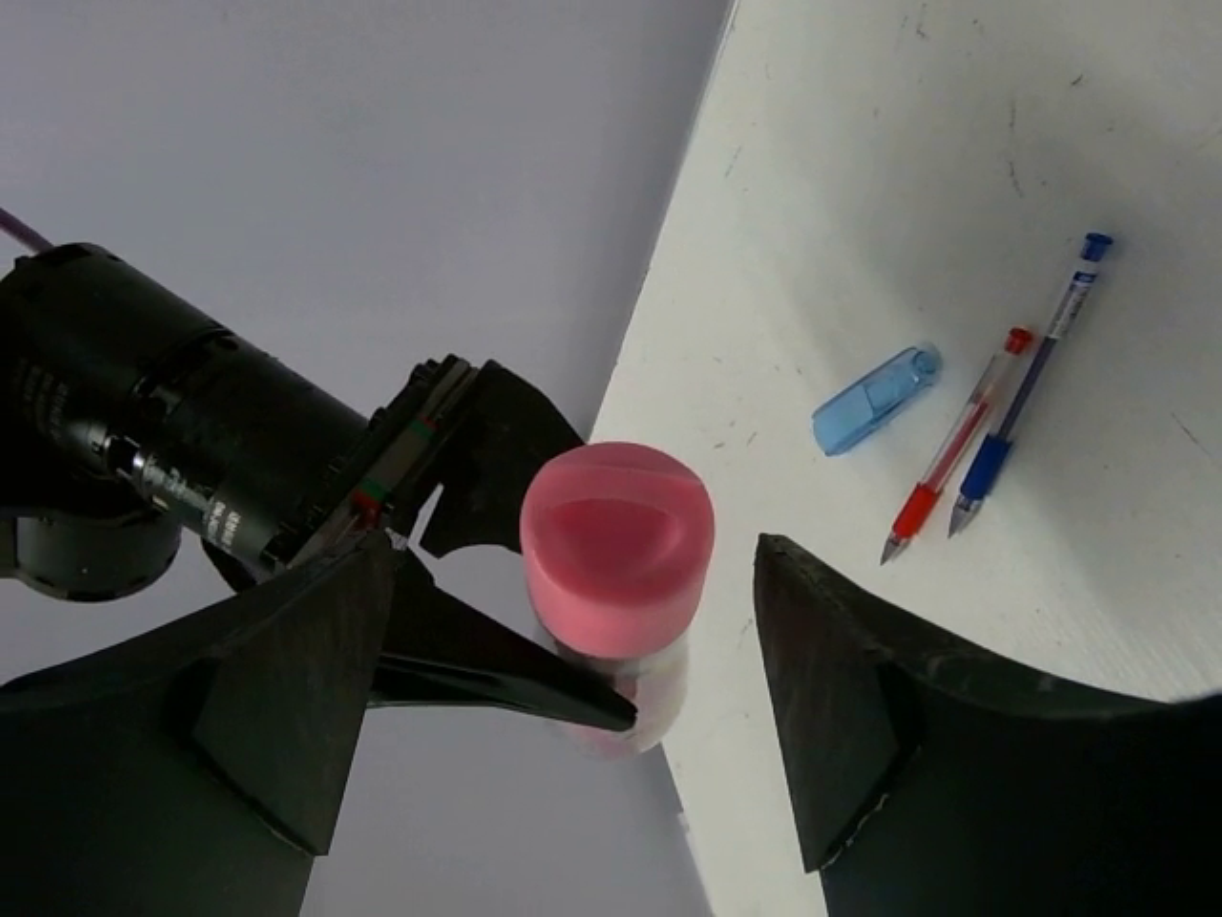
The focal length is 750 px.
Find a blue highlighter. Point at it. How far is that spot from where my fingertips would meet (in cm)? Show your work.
Where the fingertips would meet: at (569, 550), depth ≈ 14.9 cm
Blue highlighter: at (873, 396), depth ≈ 36.1 cm
Forward = object depth − fingertip depth = 36.1 − 14.9 = 21.2 cm
Right of the fingertips ≈ 13.9 cm
Down from the fingertips ≈ -5.0 cm
Total distance = √(forward² + right² + down²) = √(21.2² + 13.9² + (-5.0)²) = 25.8 cm
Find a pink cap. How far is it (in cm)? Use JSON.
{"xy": [617, 543], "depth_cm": 15.2}
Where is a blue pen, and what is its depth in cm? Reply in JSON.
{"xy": [1032, 381], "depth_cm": 28.8}
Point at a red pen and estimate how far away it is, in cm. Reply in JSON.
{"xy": [961, 436], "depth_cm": 32.5}
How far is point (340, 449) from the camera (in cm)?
21.2
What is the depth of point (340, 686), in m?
0.122
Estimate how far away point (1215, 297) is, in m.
0.229
